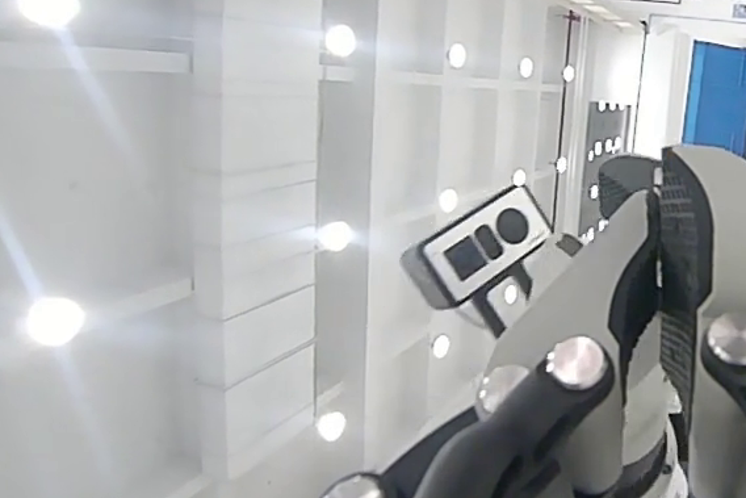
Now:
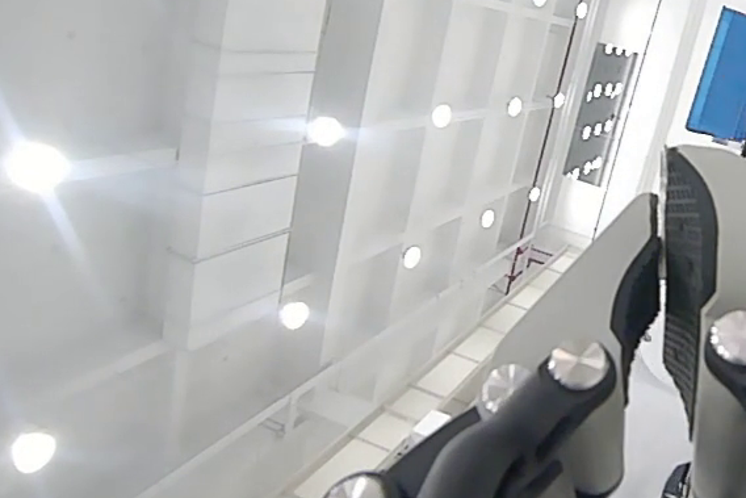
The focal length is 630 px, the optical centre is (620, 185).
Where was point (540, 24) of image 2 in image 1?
[530, 94]
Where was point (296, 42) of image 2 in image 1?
[283, 154]
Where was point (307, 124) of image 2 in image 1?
[317, 231]
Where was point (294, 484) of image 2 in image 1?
out of view
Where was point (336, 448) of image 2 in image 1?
out of view
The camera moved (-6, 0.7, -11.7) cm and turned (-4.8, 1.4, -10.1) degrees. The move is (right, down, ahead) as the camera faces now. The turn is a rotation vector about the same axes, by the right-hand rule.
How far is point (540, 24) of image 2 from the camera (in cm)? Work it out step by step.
Same point in image 1: (530, 94)
Lens distortion: small
Corrected for the turn = (530, 94) rotated by (4.8, -1.4, 10.1) degrees = (535, 23)
Shift in x = 535 - 540 = -5 px, too small to triangulate
Estimated depth ~ 612.5 cm
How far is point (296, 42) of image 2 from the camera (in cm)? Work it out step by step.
Same point in image 1: (283, 154)
Lens distortion: too large to triangulate
Estimated depth ~ 358.5 cm
